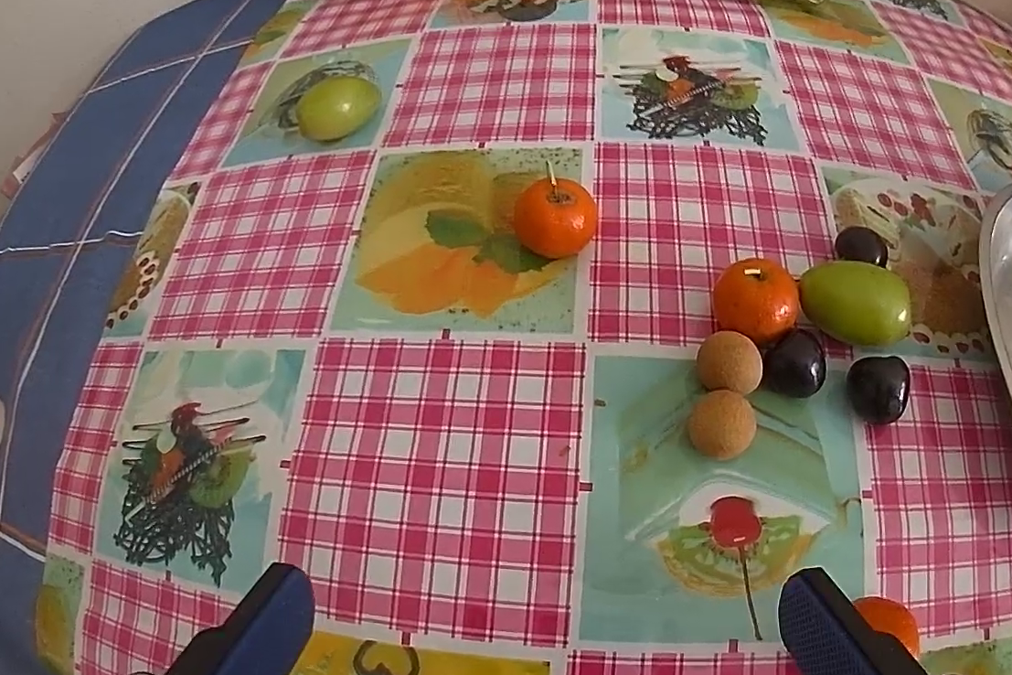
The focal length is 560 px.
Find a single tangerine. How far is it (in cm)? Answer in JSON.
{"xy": [556, 218], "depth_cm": 22.3}
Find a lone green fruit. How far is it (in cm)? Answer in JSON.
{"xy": [338, 108], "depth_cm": 27.1}
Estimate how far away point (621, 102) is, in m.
0.285
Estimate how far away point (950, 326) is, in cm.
22.2
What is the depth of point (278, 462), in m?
0.222
